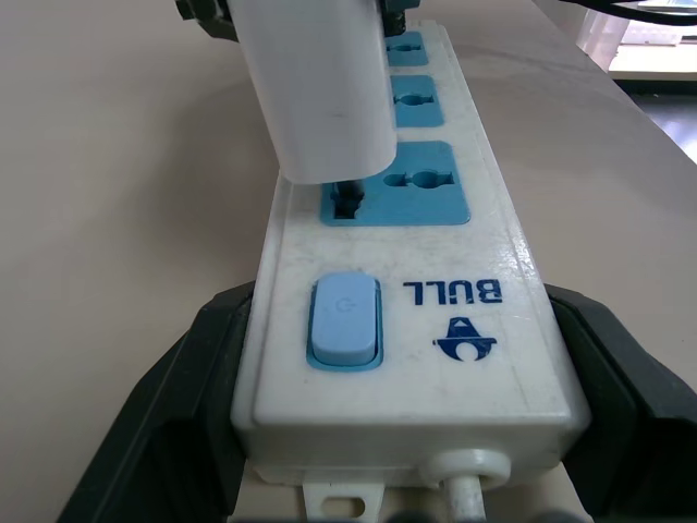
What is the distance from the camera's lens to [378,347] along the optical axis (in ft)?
0.241

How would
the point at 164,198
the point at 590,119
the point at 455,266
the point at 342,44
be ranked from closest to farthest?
1. the point at 342,44
2. the point at 455,266
3. the point at 164,198
4. the point at 590,119

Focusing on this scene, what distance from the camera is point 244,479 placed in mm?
86

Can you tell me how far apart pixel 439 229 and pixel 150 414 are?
64 millimetres

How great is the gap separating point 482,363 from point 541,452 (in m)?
0.018

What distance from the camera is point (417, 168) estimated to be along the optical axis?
10.7 centimetres

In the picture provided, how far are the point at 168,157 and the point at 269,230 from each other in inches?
3.45

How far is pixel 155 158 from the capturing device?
16.0 centimetres

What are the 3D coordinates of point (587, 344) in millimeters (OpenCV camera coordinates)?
(40, 14, 71)

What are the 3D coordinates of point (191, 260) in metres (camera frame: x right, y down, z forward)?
(-0.046, -0.001, 0.125)

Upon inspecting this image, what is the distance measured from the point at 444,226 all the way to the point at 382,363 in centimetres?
3.6

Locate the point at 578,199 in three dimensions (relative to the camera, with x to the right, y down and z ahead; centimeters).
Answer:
(8.3, -2.3, 15.3)

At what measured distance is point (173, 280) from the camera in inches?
4.72

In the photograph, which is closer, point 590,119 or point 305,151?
point 305,151

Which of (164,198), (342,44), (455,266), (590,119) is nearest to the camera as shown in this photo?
(342,44)

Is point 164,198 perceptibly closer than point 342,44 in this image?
No

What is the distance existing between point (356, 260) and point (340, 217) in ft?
0.045

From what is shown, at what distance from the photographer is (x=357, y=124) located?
71 millimetres

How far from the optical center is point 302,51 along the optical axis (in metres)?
0.062

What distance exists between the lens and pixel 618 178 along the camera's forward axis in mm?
164

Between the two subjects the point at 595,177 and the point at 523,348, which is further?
the point at 595,177

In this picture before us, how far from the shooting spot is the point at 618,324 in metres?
0.074
